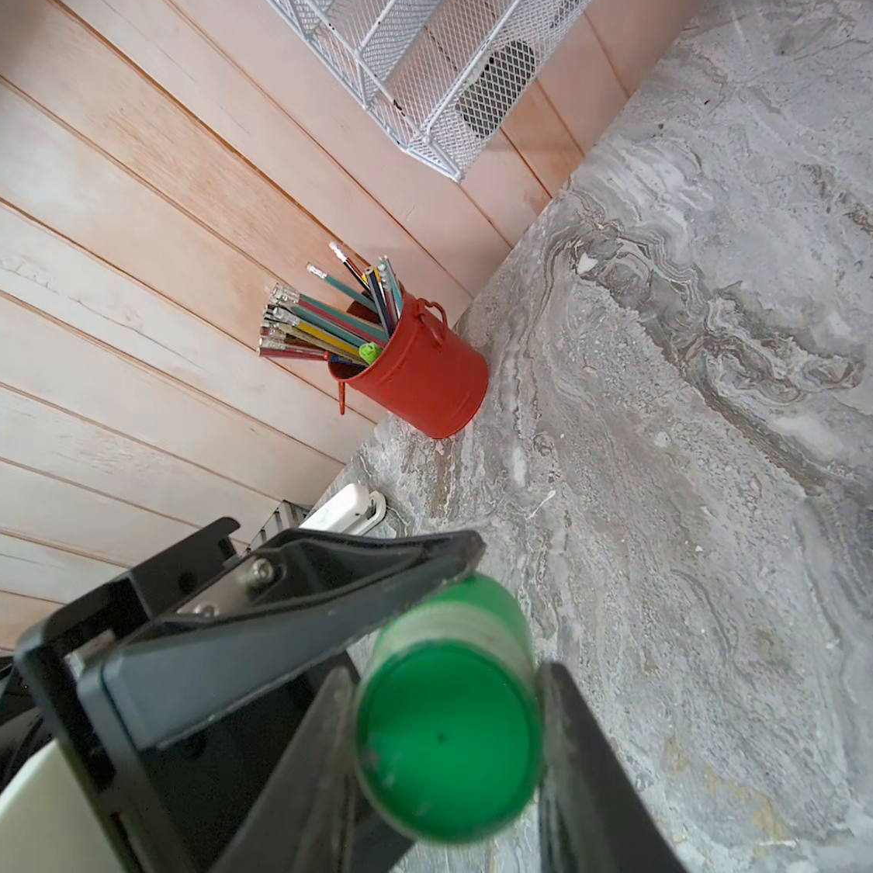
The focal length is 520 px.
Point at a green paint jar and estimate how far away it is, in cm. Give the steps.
Position in the image: (449, 741)
Edges: (358, 710), (541, 710)
Apparent size = 541 - 358 = 183 px
Real size ~ 2.8 cm
Depth = focal length * real size / apparent size = 520 * 2.8 / 183 = 8.0 cm
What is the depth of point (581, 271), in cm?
46.3
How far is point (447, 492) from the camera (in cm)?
46.4
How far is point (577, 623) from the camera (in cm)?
33.5
